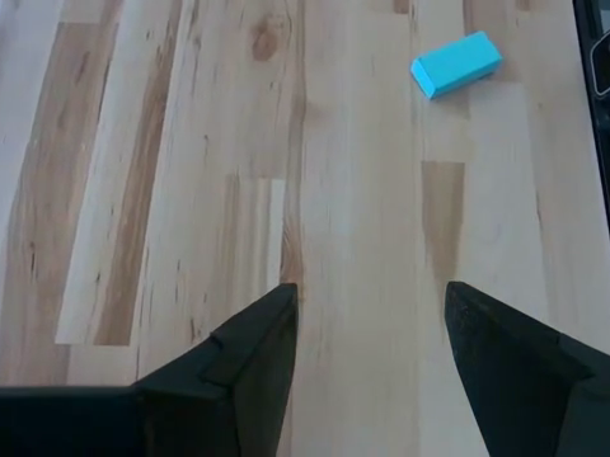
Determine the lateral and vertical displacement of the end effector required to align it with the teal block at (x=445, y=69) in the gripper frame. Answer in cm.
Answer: 6.6 to the right, 6.5 up
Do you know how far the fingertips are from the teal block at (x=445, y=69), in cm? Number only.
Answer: 24.3
